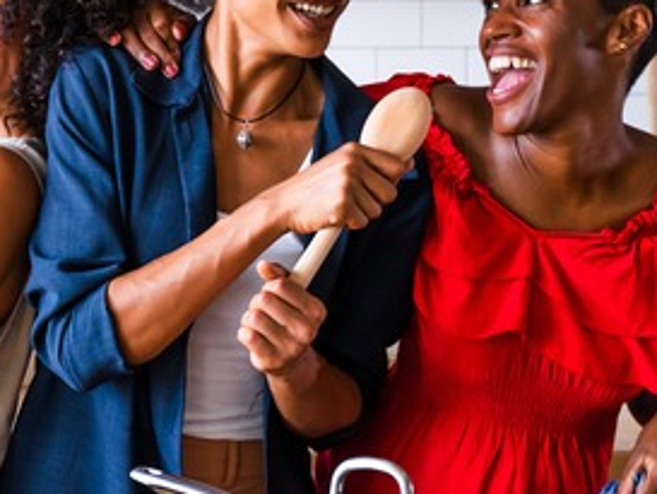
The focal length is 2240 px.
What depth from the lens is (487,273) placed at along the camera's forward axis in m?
2.78

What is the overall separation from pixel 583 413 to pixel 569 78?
426mm

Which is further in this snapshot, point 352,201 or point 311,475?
point 311,475

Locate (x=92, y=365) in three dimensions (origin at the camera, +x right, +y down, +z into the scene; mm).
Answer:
(-268, 134, 2531)

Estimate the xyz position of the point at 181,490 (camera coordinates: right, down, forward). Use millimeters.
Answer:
(-137, 227, 2094)

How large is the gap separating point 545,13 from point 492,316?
0.39 metres

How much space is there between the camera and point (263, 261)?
258 cm

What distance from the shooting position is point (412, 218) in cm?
279

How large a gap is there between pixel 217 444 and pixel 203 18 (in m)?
0.53

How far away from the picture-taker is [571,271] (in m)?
2.80

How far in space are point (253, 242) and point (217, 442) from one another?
1.10ft

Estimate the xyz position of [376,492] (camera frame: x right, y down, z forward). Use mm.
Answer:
(65, 333, 3043)

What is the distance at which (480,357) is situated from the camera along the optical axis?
2.81 meters

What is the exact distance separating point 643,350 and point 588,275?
0.12 metres

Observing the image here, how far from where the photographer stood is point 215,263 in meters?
2.48

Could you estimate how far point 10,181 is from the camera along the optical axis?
8.54 feet

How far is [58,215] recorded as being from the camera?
2.59m

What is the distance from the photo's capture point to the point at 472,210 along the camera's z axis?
281 centimetres

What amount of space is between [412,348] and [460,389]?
82mm
